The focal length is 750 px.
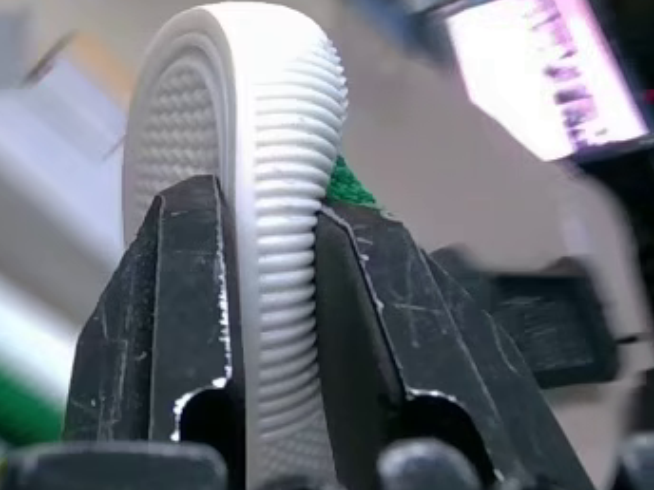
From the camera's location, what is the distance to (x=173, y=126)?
108mm

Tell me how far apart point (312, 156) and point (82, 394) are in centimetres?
4.2

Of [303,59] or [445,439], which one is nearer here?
[445,439]

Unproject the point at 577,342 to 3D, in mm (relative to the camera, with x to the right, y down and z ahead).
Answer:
(168, 65, 549)

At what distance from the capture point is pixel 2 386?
0.713 feet

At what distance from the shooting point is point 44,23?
1.259 feet

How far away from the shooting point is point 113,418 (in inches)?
2.41

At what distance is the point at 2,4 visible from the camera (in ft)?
1.216

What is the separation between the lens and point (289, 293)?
86mm

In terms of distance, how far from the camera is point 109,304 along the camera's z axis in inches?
2.78

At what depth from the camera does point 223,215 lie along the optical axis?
8.4 cm

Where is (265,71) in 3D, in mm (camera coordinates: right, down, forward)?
(-8, -22, 92)

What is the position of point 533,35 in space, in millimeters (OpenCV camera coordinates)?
(243, -251, 920)

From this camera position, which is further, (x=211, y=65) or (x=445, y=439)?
(x=211, y=65)

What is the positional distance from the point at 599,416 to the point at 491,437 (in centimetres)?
53.4

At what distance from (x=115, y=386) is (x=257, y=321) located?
0.024 m

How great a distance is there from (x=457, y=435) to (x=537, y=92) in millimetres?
886

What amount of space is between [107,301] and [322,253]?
0.085ft

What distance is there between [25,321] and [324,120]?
170 mm

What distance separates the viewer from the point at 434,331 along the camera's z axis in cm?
7.1
